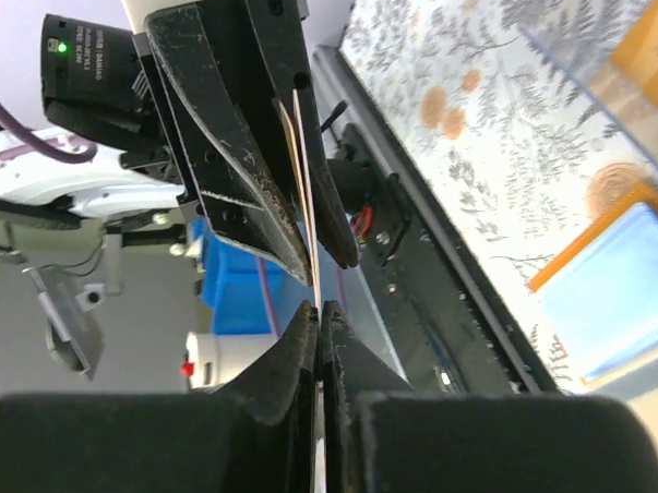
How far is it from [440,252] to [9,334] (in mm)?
2484

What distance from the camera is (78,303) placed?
2.843ft

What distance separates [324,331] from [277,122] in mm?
124

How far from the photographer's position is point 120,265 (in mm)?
894

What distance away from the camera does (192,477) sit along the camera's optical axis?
0.03m

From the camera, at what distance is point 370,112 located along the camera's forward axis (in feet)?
1.87

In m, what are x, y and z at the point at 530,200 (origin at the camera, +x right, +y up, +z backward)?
(0.145, 0.033, -0.340)

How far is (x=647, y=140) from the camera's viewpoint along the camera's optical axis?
0.26 m

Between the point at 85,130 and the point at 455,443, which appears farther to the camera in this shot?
the point at 85,130

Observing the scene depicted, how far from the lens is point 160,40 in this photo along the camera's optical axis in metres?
0.18

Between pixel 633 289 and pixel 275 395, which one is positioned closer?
pixel 275 395

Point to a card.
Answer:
(315, 275)

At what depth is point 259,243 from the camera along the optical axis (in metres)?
0.21

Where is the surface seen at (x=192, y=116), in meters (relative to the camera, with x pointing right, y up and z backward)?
(-0.055, 0.053, -0.190)

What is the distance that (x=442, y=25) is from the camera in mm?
444

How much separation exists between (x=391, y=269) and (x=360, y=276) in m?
0.07

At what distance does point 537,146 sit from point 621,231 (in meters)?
0.10

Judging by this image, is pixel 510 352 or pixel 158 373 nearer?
pixel 510 352
